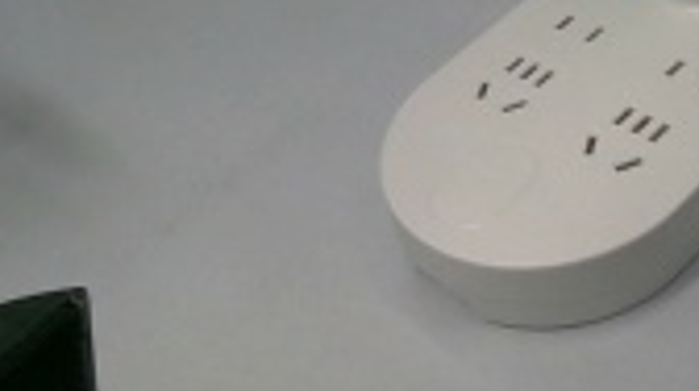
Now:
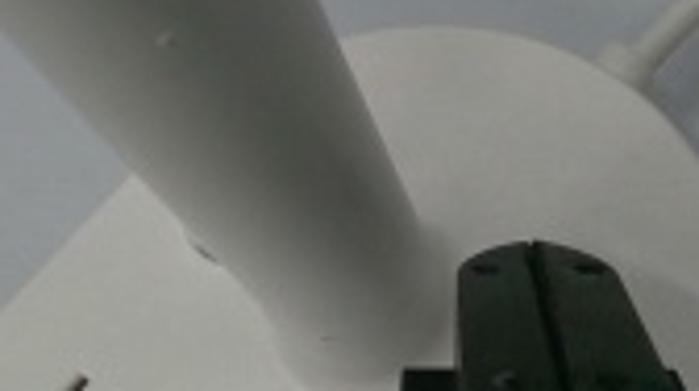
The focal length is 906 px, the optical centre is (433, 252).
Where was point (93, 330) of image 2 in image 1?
[575, 1]
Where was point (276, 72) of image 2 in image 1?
out of view
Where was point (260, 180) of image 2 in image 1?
out of view
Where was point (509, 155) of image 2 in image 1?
out of view
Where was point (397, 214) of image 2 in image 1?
out of view
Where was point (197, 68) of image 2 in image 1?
out of view
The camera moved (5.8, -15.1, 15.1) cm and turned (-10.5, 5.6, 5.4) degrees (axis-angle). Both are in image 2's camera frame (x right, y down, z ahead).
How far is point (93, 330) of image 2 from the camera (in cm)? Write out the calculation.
In image 1: (575, 1)
Lens distortion: small
Without the rotation = (575, 1) rotated by (10.5, -5.6, -5.4) degrees = (458, -195)
Shift in y = -195 - 330 = -525 px
Pixels from centre = -195 - 252 = -447 px
Depth = (focal length × move down - pixels from centre × move ahead) / shift = (906 × (-15.1) - (-447) × 15.1) / (-525) = (-13680.6 - (-6749.7)) / (-525) = -6930.9 / (-525) = 13.2 cm
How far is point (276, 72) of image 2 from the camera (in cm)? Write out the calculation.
In image 1: out of view, so can't triangulate
Depth ≈ 7.1 cm
